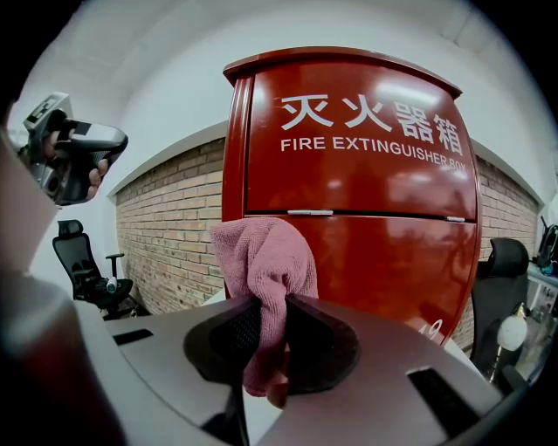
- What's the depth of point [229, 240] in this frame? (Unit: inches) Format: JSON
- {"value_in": 4.2}
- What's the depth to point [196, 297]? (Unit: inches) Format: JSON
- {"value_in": 26.1}
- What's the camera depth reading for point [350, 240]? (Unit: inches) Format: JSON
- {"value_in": 3.9}
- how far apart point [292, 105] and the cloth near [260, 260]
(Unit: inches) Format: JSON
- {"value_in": 5.7}
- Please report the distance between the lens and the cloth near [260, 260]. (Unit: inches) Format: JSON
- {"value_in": 3.8}
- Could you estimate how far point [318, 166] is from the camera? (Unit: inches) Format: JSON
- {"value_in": 4.0}
